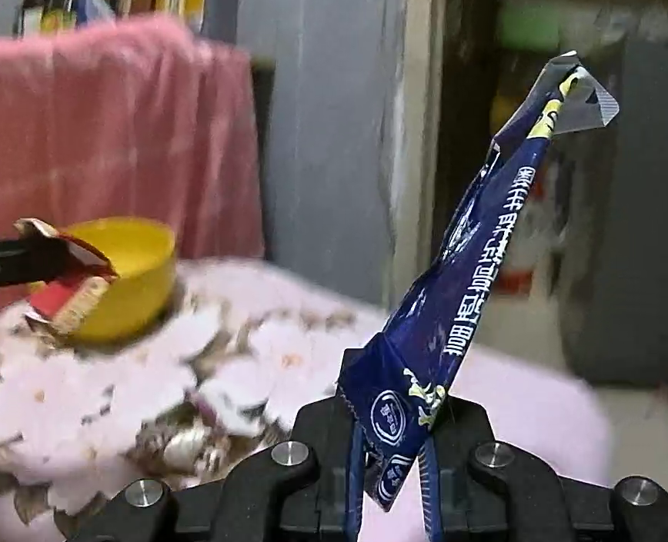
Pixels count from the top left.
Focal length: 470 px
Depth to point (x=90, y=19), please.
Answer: Roughly 61.8 centimeters.
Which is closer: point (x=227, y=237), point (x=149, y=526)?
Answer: Point (x=149, y=526) is closer to the camera.
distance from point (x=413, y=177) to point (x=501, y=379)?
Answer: roughly 45.0 centimeters
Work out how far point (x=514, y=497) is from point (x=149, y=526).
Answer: That's roughly 5.6 centimeters.
